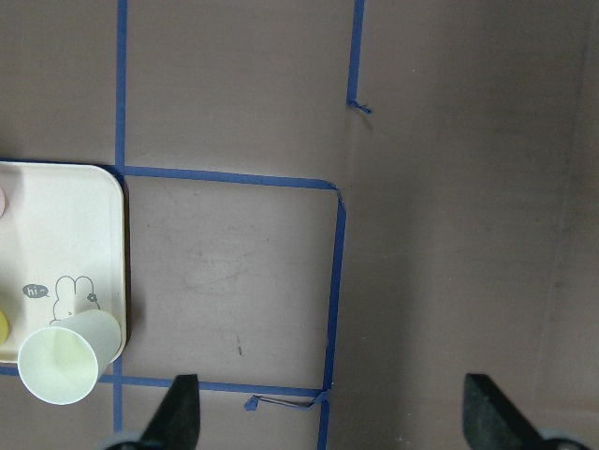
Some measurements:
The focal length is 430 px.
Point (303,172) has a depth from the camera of 46 centimeters.
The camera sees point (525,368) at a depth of 50 centimeters.
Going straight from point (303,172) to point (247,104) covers 9 centimeters.
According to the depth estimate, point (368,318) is 49 centimeters from the camera.
